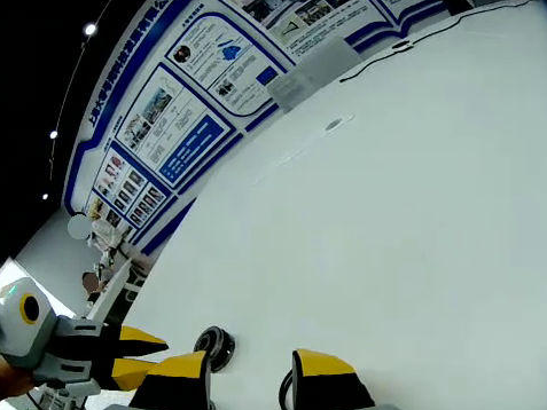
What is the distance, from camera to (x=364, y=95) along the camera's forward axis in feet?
1.552

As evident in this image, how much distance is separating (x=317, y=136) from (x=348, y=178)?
0.228 metres

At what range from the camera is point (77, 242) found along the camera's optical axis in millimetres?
3187

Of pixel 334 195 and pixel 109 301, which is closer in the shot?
pixel 334 195

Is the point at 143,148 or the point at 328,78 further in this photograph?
the point at 143,148

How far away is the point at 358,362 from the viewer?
113 mm

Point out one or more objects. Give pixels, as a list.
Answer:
- rubber ring (282, 396)

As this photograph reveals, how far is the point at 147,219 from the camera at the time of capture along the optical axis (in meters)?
3.182

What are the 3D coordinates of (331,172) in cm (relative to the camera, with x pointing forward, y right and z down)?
(31.7, 7.8, -4.5)

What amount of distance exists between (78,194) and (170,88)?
2.547 m

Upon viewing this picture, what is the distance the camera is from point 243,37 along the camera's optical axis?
1726mm

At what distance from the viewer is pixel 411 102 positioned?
30.0 centimetres

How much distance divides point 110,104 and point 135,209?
1.559m

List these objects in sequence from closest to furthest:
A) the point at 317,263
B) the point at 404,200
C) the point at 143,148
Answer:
the point at 404,200 < the point at 317,263 < the point at 143,148

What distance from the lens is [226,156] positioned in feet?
8.175

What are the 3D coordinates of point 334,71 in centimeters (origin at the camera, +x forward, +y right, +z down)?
(90.7, 26.7, -57.7)

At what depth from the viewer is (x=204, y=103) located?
2.148 m

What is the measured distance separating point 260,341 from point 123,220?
3.859 meters
